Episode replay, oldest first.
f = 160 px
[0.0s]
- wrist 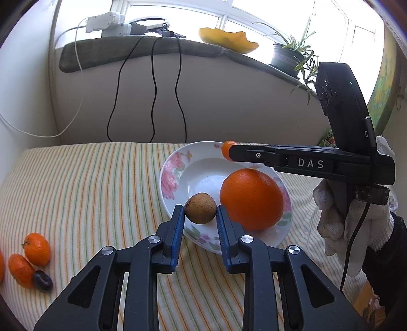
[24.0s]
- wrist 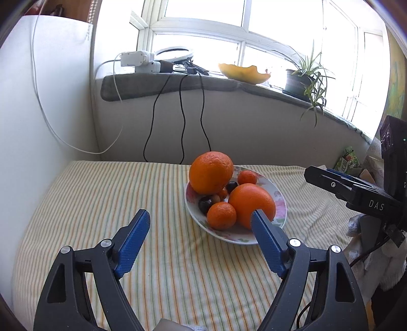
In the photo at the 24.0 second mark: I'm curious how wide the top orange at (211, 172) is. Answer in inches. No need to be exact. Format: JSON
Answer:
{"result_in": 3}
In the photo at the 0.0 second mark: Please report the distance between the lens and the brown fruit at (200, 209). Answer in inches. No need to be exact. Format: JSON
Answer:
{"result_in": 4}
